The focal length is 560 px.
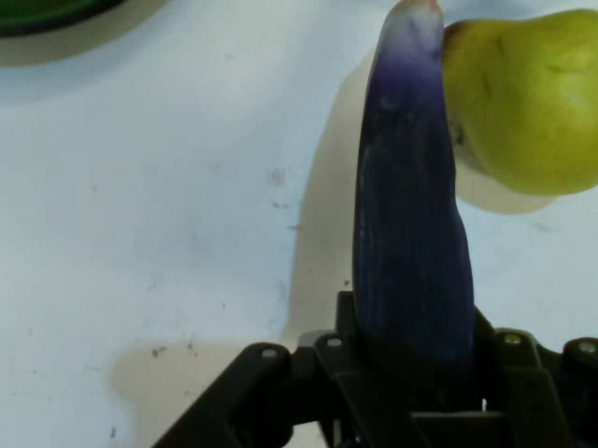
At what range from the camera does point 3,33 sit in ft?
0.831

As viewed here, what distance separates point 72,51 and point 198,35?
0.063 m

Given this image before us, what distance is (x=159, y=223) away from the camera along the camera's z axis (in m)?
0.274

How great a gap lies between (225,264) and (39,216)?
0.302ft

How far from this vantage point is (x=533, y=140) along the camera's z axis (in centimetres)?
21.8

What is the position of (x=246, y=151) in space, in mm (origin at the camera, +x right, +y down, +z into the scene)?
(-26, -36, 279)

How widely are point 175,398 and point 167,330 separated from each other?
0.031m

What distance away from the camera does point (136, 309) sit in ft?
0.886

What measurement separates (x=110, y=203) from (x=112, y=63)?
70 mm

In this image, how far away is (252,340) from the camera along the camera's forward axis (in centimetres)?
26.9

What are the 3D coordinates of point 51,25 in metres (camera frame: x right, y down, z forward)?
(-0.111, -0.089, 0.255)

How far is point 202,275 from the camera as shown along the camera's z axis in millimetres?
272

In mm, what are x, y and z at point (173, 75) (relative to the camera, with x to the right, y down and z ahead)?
(-63, -74, 282)

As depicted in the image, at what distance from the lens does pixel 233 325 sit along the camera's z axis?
271 mm

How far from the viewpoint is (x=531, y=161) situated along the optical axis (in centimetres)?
22.2

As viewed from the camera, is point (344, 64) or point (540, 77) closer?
point (540, 77)

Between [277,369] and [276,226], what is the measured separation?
0.151 metres

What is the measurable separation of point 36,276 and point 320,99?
0.162 m

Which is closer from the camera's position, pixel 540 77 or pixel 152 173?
pixel 540 77

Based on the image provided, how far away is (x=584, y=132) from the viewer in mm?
209

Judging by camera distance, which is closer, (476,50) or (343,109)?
(476,50)
